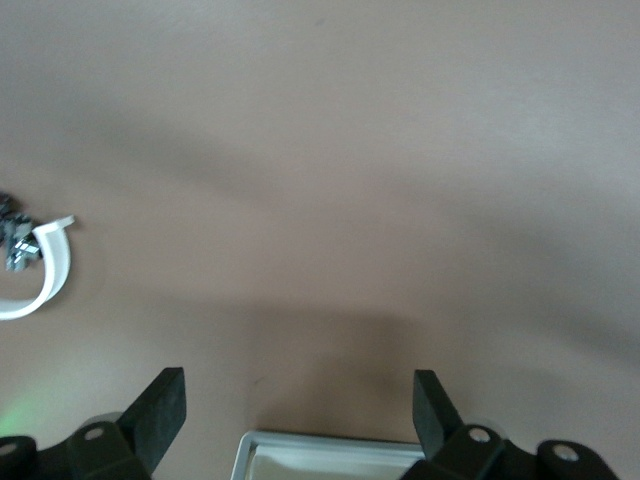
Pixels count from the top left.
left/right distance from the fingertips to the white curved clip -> Left by 26.0 cm.
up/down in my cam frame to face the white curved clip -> Up.
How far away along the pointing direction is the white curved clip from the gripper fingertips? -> 22.1 cm.
